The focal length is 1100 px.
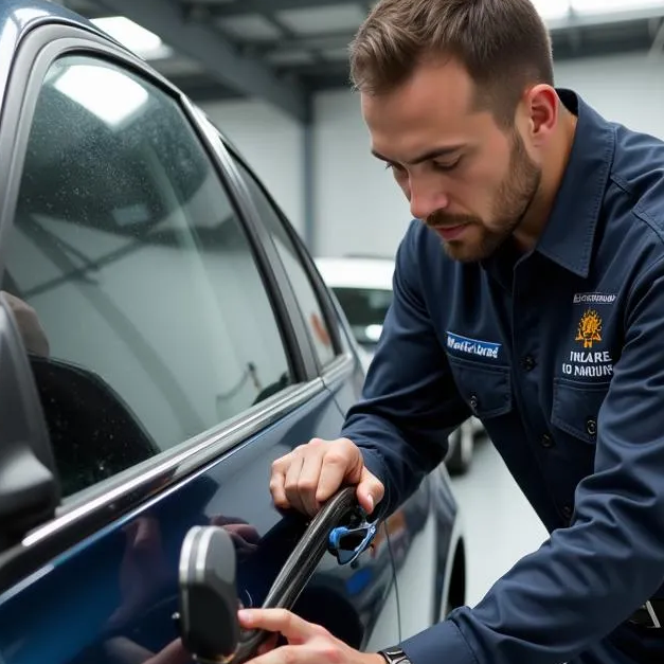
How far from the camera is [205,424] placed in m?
1.32

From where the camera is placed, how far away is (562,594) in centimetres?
113

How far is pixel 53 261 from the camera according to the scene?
3.46ft

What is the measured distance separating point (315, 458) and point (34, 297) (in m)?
0.42

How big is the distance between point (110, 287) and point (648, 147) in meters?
0.72

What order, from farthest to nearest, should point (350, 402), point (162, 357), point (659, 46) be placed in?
point (659, 46) → point (350, 402) → point (162, 357)

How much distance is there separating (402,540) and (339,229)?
1441 cm

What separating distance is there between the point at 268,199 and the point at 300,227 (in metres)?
13.9

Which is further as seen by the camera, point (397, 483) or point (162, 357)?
point (397, 483)

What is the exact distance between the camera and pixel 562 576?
1.14m

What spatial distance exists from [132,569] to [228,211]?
38.0 inches

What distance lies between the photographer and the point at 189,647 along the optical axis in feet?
2.53

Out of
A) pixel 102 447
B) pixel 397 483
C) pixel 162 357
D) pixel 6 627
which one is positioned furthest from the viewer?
pixel 397 483

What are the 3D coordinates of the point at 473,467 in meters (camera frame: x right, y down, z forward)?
(0.98, 0.94, 7.52)

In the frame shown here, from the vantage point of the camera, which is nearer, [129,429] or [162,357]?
[129,429]

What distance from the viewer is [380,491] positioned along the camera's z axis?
4.51 feet

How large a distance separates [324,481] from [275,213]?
92cm

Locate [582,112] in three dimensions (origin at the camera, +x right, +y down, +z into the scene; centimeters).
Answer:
(34, -30, 149)

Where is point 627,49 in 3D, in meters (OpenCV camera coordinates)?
(3.87, -3.70, 14.30)

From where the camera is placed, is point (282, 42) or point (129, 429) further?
point (282, 42)

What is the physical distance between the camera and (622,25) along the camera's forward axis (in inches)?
546

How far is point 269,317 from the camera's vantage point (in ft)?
5.86

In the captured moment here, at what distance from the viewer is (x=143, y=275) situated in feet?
4.42
